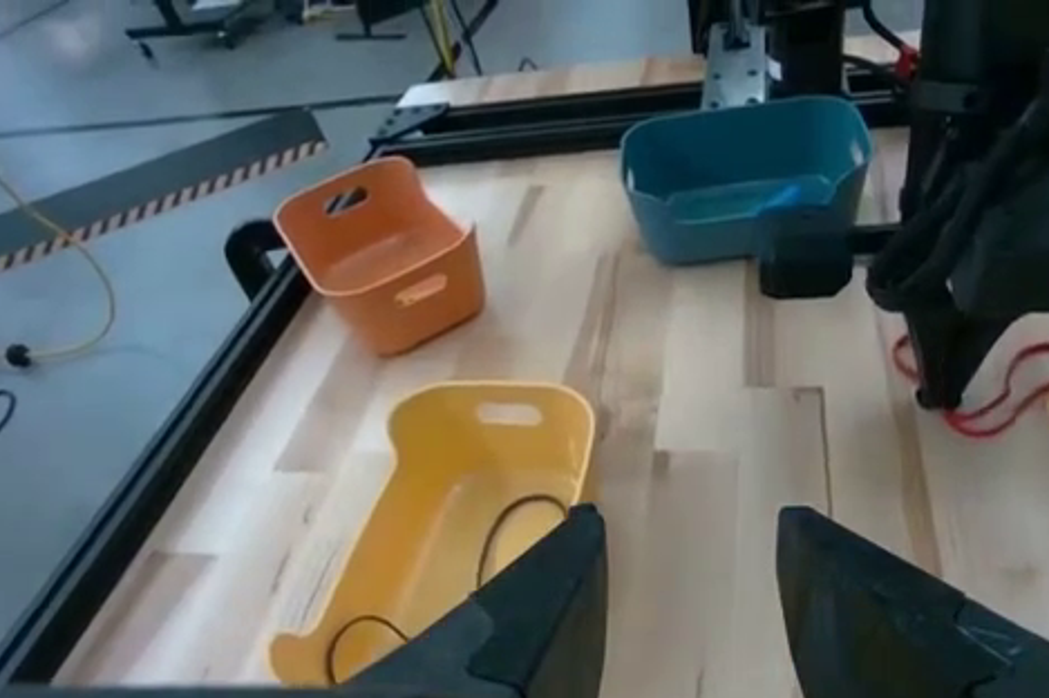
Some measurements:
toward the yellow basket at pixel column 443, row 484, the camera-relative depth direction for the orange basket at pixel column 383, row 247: closer
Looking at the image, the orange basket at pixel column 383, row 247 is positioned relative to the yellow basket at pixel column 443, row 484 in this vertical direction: up.
